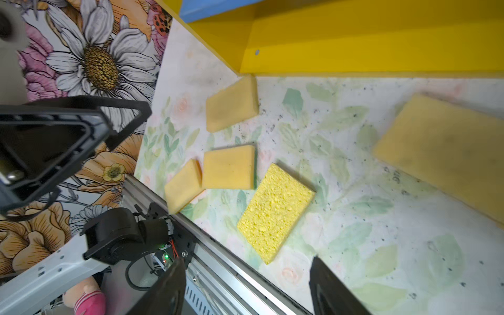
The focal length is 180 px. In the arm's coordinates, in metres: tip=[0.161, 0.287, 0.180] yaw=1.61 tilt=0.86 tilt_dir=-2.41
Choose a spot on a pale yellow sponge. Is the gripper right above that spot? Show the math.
Pale yellow sponge: at (281, 200)
Going straight down, the gripper lands at: (323, 224)
Gap right in the picture ≈ -0.052 m
Gap up in the picture ≈ 0.029 m
Picture right, in the arm's axes = (cos(yaw), sin(yaw)) = (cos(1.61), sin(1.61)) = (-0.039, 0.999)
Picture up, in the arm's axes = (-sin(yaw), cos(yaw)) = (-0.999, -0.039)
Move = gap right × picture right + gap up × picture up = -0.052 × (-0.039, 0.999) + 0.029 × (-0.999, -0.039) = (-0.027, -0.053) m
New position = tip + move = (0.161, 0.287) + (-0.027, -0.053) = (0.134, 0.234) m
Distance to move = √((-0.027)² + (-0.053)²) = 0.059 m
Lined up (within 0.02 m)? 0.059 ≥ 0.02, so no
